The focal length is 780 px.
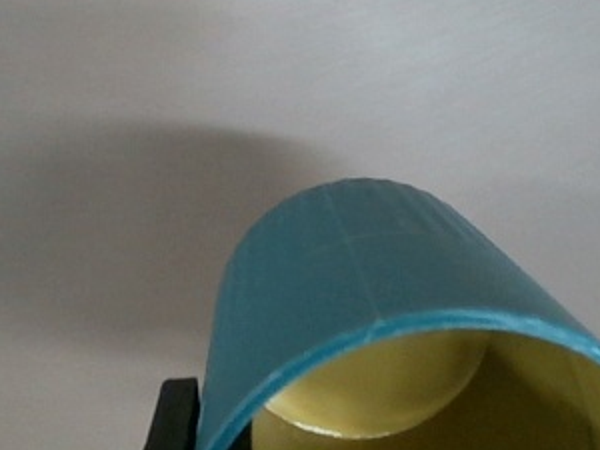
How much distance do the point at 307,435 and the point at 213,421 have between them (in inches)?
3.75

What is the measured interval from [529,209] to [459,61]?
6.2cm

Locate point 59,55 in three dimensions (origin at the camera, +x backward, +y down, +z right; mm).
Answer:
(-265, -60, -85)

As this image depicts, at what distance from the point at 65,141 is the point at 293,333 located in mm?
180

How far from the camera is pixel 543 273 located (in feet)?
0.991

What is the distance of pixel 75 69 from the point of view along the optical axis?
0.267 m

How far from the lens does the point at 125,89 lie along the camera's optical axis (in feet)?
0.888

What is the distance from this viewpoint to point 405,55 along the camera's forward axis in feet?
0.907

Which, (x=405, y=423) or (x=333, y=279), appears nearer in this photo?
(x=333, y=279)

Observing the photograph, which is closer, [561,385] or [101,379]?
[561,385]

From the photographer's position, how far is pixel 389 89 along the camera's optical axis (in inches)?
10.99

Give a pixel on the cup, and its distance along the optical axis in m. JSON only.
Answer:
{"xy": [413, 319], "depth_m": 0.112}

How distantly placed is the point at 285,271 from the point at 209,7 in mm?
148

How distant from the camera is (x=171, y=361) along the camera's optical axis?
0.298 meters

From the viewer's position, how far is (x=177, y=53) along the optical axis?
0.269 metres

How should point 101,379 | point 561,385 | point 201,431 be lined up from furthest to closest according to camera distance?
point 101,379
point 561,385
point 201,431

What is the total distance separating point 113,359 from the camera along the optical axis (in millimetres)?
296

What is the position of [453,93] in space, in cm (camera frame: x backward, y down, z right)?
(-28.2, -4.8, 5.5)
